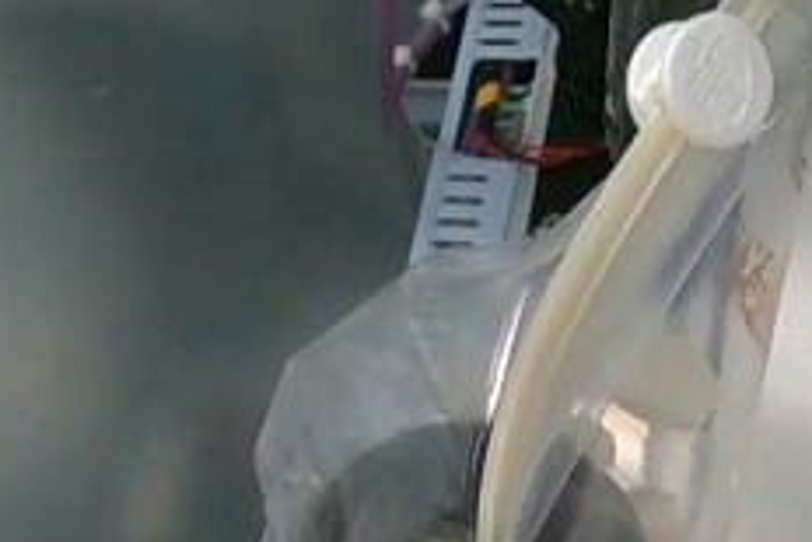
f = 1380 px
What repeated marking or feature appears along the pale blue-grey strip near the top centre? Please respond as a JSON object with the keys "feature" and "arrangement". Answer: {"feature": "short dark slots", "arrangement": "parallel rows along the strip"}
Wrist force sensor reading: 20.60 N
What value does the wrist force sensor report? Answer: 20.60 N
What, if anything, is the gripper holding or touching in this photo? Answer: It cannot be determined with certainty from this view whether the gripper is holding or touching anything.
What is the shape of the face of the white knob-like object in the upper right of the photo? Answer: The face of the white object is round, like a disc.
